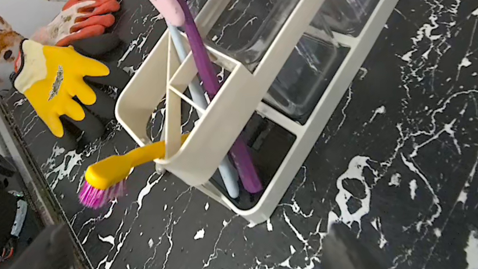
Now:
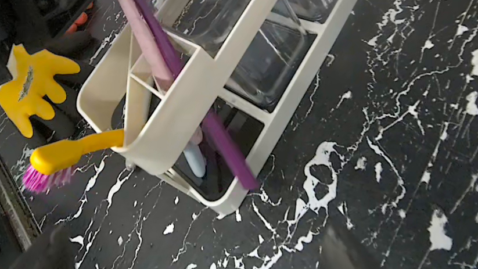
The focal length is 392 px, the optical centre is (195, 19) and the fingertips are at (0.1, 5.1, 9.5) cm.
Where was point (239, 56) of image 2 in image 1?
[276, 71]
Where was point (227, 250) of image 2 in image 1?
[259, 259]
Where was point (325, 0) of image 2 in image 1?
[358, 13]
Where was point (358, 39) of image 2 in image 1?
[392, 53]
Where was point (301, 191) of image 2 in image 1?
[333, 204]
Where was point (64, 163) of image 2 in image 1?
[116, 177]
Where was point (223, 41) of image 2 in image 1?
[260, 56]
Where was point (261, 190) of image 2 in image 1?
[292, 201]
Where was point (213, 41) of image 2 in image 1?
[245, 51]
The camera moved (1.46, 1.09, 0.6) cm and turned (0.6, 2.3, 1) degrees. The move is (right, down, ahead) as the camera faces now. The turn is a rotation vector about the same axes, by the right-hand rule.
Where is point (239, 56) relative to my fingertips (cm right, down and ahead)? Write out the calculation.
Same point in image 1: (276, 71)
Lens distortion: small
Corrected for the turn = (276, 71) rotated by (-0.6, -2.3, -1) degrees = (261, 74)
Disparity in x = 261 - 239 = 22 px
Pixels from centre = 261 - 195 = 66 px
Depth = (focal length × move right - pixels from centre × move ahead) / disparity = (392 × 1.46 - 66 × 0.6) / 22 = (572.32 - 39.6) / 22 = 532.72 / 22 = 24.2 cm
Right of the camera ≈ 2.7 cm
Down from the camera ≈ 2.1 cm
Offset = (right, down, depth) - fingertips = (2.7, 2.1, 24.2) - (0.1, 5.1, 9.5) = (2.6, -3.0, 14.7) cm
Would closing now pinch that exact spot? no
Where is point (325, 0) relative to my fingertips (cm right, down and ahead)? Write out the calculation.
Same point in image 1: (358, 13)
Lens distortion: small
Corrected for the turn = (358, 13) rotated by (-0.6, -2.3, -1) degrees = (340, 15)
Disparity in x = 340 - 325 = 15 px
Pixels from centre = 340 - 195 = 145 px
Depth = (focal length × move right - pixels from centre × move ahead) / disparity = (392 × 1.46 - 145 × 0.6) / 15 = (572.32 - 87) / 15 = 485.32 / 15 = 32.4 cm
Right of the camera ≈ 10.8 cm
Down from the camera ≈ -1.4 cm
Offset = (right, down, depth) - fingertips = (10.8, -1.4, 32.4) - (0.1, 5.1, 9.5) = (10.7, -6.5, 22.9) cm
Would closing now pinch that exact spot? no
